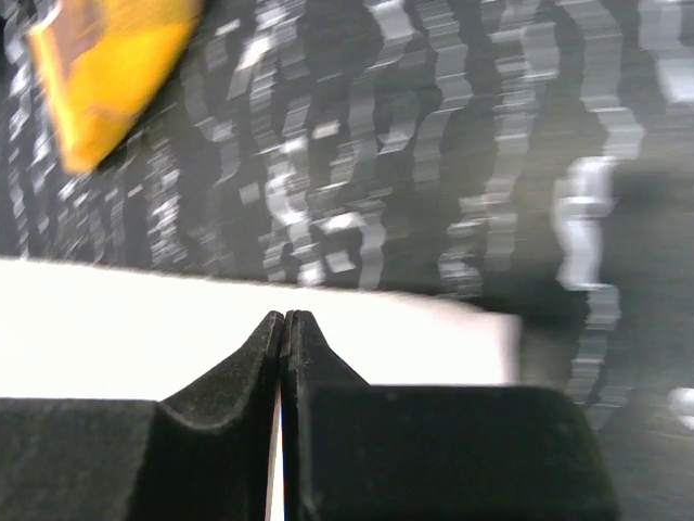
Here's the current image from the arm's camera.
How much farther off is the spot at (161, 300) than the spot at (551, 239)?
4.3 inches
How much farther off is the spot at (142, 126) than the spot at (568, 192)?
4.4 inches
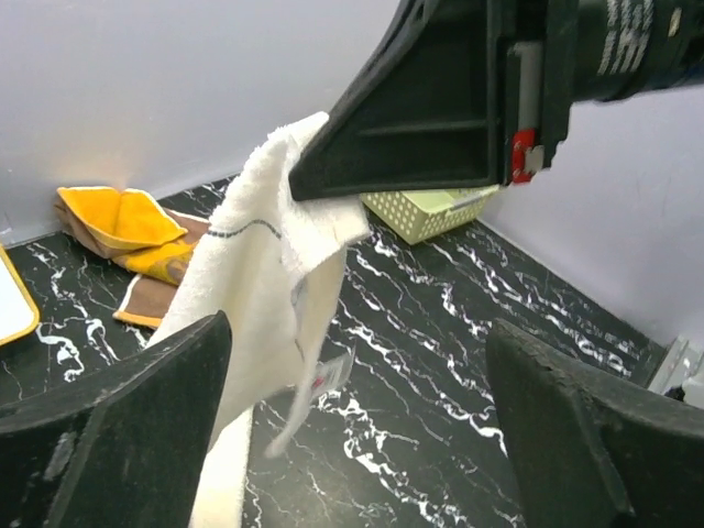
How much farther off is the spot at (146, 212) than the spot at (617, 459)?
24.7 inches
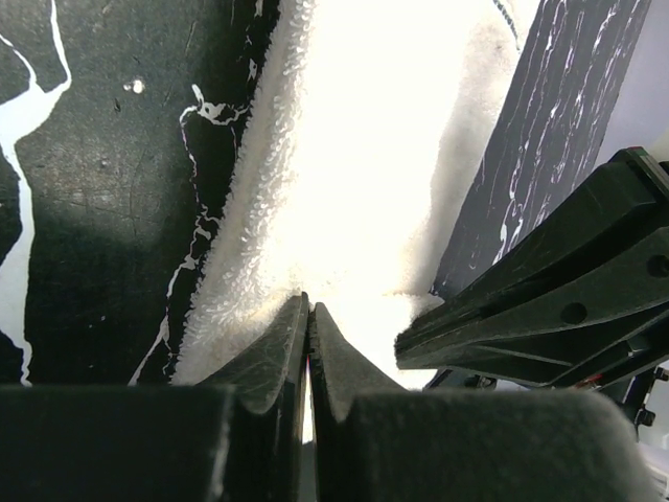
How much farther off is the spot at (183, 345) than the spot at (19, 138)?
1.8 inches
